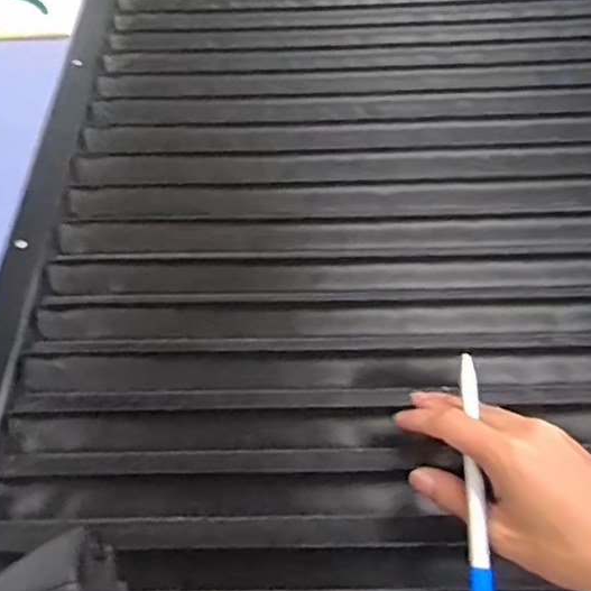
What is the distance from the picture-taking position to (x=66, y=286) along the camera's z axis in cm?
56.3

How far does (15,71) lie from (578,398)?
67.0 cm

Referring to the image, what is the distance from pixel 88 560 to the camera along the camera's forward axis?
0.26 meters

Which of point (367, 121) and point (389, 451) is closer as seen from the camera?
point (389, 451)

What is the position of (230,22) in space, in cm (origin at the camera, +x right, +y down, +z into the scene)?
(-8.2, -34.5, 80.3)

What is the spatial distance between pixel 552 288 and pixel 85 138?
470 millimetres

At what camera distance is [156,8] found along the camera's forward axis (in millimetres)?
827

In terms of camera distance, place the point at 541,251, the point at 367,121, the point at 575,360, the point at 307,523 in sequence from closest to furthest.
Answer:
the point at 307,523, the point at 575,360, the point at 541,251, the point at 367,121

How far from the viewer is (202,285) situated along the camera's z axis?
57.5 cm

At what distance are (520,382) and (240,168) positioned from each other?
1.072 ft

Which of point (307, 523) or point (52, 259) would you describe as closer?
point (307, 523)

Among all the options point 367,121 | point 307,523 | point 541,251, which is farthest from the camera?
point 367,121

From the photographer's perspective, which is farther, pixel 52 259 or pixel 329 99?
pixel 329 99

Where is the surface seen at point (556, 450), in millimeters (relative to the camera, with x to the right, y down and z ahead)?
(144, 85, 380)

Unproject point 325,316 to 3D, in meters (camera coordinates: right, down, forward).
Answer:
(0.025, 0.017, 0.554)

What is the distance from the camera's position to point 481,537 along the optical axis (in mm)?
387

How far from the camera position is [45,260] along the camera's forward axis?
575 mm

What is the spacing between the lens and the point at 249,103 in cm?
69.3

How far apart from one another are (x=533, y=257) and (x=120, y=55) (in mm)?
509

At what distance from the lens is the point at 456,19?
813mm

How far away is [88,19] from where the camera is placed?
0.78 meters

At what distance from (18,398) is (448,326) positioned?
34.0 centimetres

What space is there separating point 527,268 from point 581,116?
217mm
